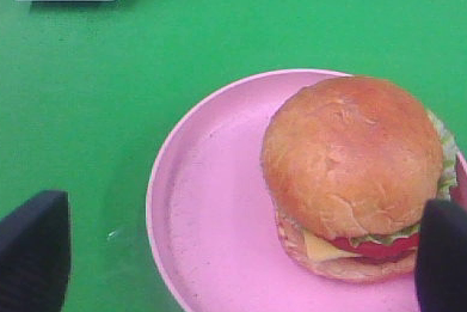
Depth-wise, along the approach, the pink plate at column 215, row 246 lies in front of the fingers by 216 millimeters.
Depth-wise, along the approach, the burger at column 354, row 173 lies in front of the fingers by 167 millimeters.
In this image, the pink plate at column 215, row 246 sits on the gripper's left.
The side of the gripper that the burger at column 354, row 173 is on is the right.
